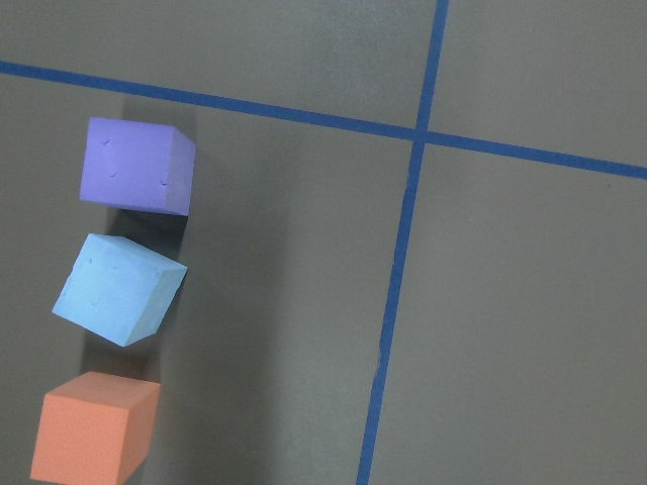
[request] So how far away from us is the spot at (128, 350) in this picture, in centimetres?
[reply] 38.8 centimetres
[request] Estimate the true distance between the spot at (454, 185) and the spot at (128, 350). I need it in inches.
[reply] 12.0 inches
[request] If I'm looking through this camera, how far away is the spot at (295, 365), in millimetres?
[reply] 388 millimetres
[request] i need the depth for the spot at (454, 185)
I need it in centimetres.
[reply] 39.2 centimetres
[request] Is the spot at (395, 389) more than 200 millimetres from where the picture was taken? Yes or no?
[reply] Yes
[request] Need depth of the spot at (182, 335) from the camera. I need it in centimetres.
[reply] 38.8 centimetres
